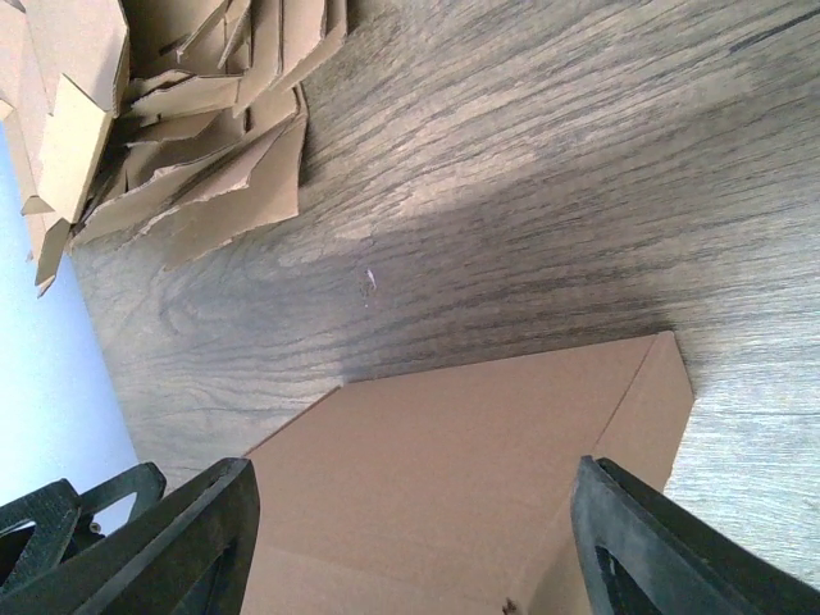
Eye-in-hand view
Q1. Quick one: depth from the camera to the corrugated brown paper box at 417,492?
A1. approximately 14.7 centimetres

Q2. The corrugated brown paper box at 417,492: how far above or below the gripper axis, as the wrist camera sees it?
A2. down by 4.0 centimetres

